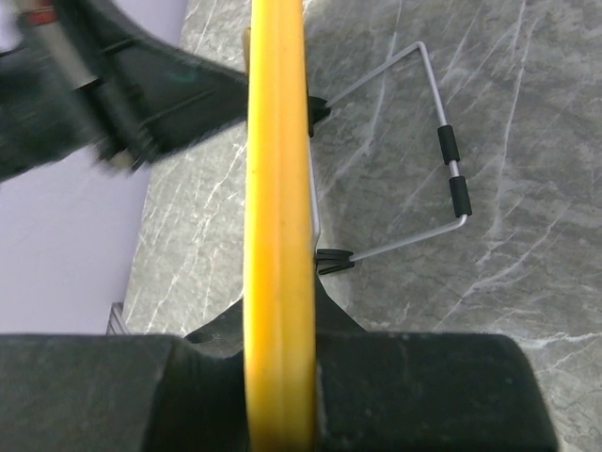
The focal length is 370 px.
Pixel (50, 388) is at a depth of 0.031 m.
Out of pixel (353, 93) and pixel (172, 181), the one further from the camera is pixel (172, 181).
The range from the camera to pixel (17, 85) is 0.185 m.
In camera coordinates, pixel (559, 222) has a depth of 0.213 m.
The photo places pixel (568, 271) at a depth of 0.207 m.
The distance between the lens and pixel (561, 40) is 0.219 m.
